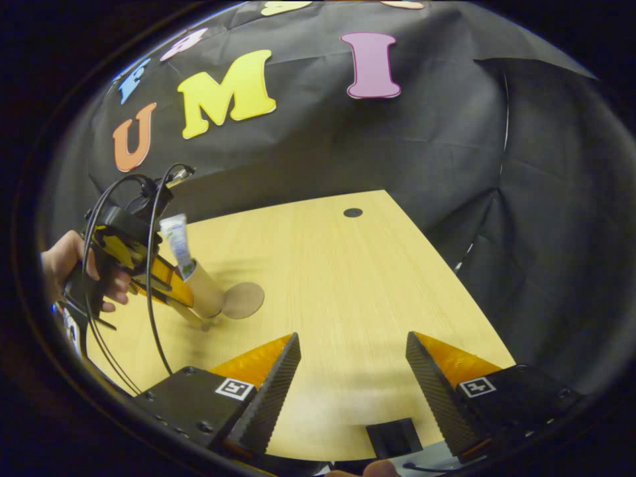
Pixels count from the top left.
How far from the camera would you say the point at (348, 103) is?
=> The camera is 51.1 cm from the point at (348, 103).
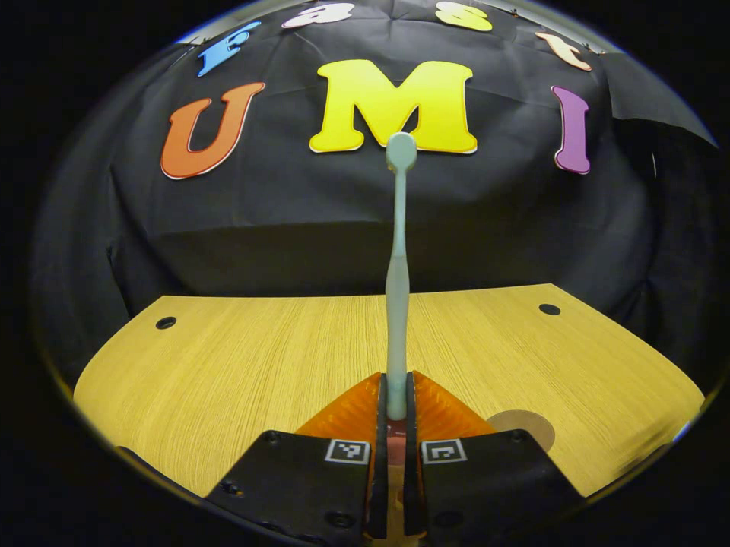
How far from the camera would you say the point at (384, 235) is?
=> The camera is 48.5 cm from the point at (384, 235).
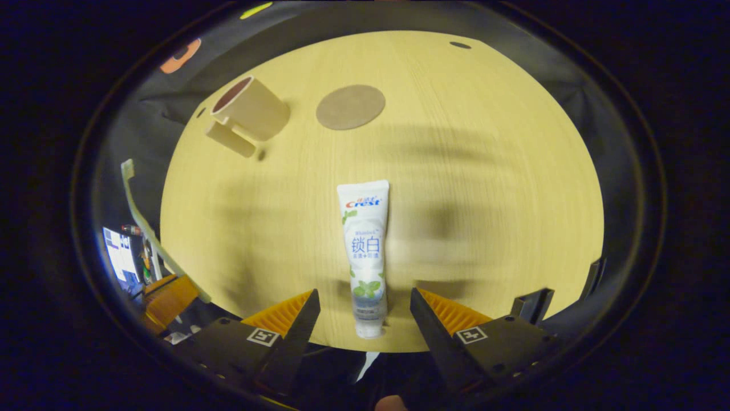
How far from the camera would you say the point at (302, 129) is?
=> The camera is 21.4 cm from the point at (302, 129).
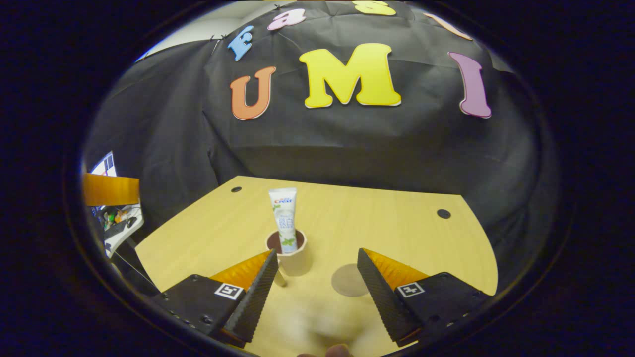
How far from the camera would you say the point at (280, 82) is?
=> The camera is 55.6 cm from the point at (280, 82).
